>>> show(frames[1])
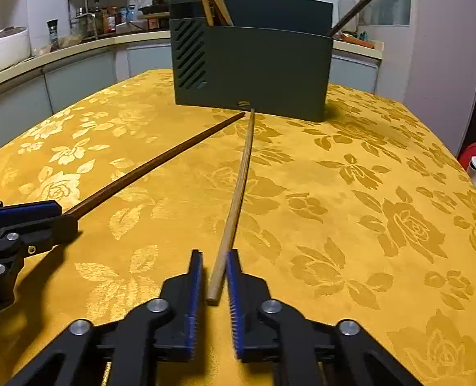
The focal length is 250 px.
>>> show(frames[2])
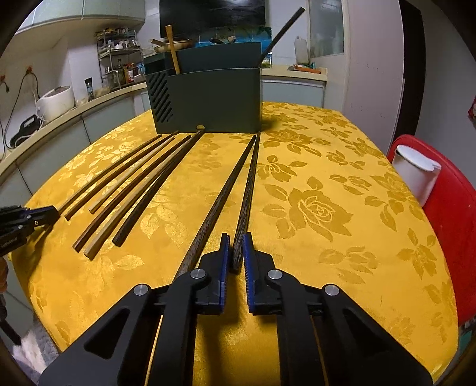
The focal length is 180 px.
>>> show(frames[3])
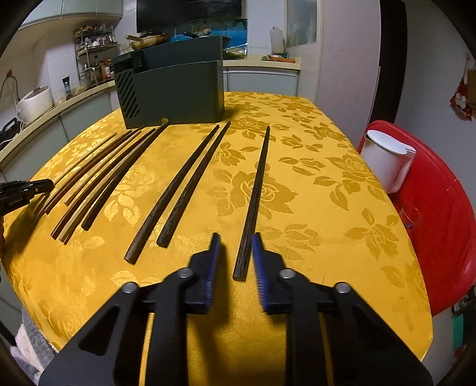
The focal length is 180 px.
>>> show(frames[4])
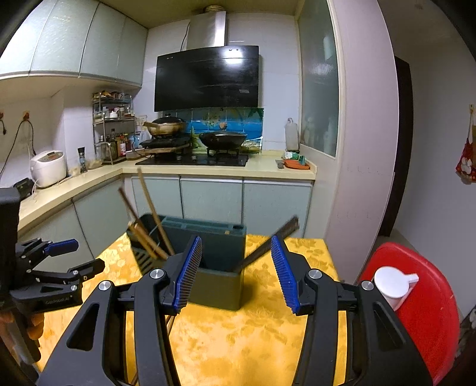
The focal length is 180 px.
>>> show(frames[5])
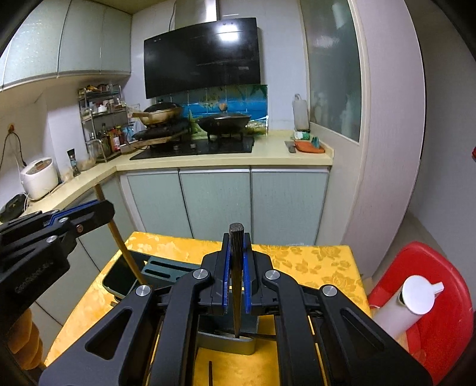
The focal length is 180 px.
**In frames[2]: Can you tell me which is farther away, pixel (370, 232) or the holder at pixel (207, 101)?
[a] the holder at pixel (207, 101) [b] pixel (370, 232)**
a

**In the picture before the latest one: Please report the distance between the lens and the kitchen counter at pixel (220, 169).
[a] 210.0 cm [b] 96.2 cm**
b

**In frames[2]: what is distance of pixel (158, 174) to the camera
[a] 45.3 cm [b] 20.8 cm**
b

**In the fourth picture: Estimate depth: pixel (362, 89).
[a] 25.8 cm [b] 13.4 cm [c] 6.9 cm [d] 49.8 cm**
d

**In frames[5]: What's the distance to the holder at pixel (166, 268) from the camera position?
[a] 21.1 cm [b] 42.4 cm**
a

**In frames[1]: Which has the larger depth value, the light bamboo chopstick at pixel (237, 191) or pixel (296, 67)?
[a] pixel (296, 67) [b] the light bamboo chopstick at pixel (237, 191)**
a

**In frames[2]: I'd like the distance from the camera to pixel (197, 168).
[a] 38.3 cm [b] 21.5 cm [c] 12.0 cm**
b

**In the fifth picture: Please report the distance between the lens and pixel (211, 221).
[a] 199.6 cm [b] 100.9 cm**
b

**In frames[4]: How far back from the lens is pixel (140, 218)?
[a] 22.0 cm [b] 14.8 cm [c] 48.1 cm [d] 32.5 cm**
d

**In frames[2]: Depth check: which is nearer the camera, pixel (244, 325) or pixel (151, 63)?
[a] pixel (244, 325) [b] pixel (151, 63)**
a

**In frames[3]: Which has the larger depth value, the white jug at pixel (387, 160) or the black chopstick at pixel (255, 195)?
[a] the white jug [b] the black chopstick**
a

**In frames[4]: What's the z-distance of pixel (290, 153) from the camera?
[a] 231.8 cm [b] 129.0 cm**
b

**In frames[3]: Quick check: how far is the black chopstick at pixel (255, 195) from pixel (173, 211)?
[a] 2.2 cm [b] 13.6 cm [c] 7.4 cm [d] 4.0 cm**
c

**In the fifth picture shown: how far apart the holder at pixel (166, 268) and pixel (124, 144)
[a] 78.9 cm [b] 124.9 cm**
b

